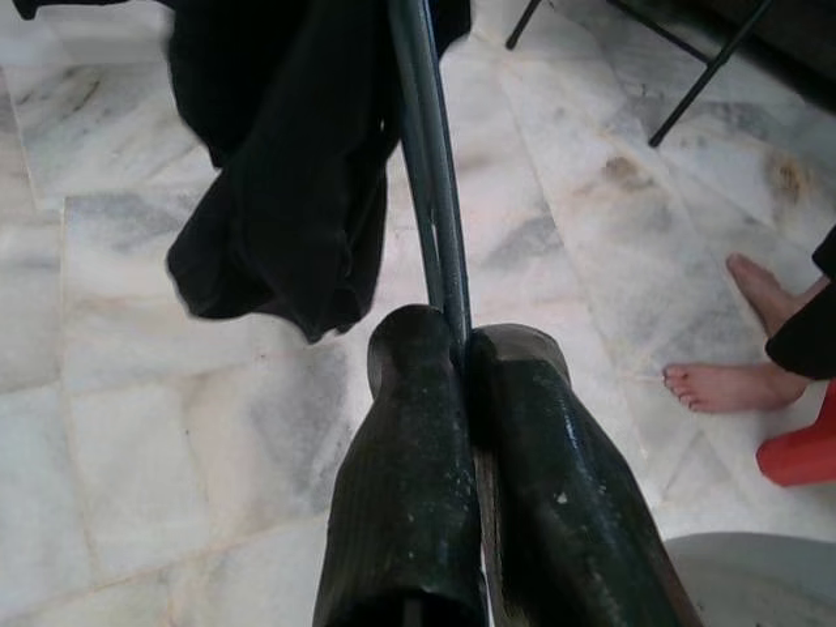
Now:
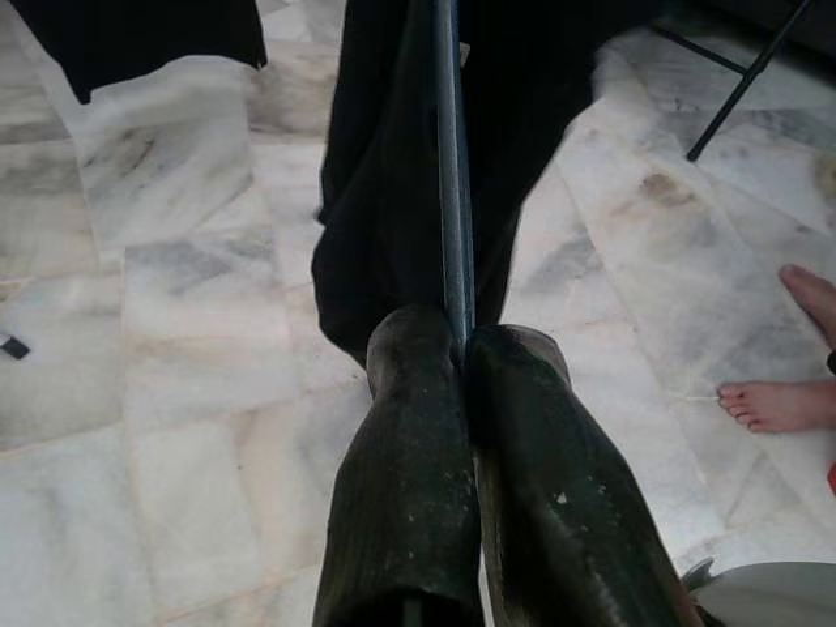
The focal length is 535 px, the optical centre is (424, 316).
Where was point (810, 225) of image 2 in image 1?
[758, 217]
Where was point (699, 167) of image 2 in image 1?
[660, 154]
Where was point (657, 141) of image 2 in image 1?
[622, 125]
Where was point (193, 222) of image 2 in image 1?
[143, 174]
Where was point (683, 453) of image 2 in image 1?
[628, 430]
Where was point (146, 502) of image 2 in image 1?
[85, 465]
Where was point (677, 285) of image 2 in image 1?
[632, 267]
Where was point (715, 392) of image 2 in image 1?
[661, 372]
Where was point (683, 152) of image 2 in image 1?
[646, 137]
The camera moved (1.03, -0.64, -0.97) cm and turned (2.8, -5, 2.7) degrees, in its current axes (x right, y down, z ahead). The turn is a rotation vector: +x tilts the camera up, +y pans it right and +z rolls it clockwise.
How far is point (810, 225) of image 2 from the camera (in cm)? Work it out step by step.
In image 1: (758, 217)
Lens distortion: small
With the camera's turn undone = (758, 217) rotated by (-2.8, 5, -2.7) degrees = (819, 221)
Parallax in x = 819 - 810 = 9 px, too small to triangulate
Depth by eye ≈ 111.7 cm
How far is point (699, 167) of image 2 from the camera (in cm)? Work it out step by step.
In image 1: (660, 154)
Lens distortion: small
With the camera's turn undone = (660, 154) rotated by (-2.8, 5, -2.7) degrees = (707, 164)
Parallax in x = 707 - 699 = 8 px, too small to triangulate
Depth by eye ≈ 115.1 cm
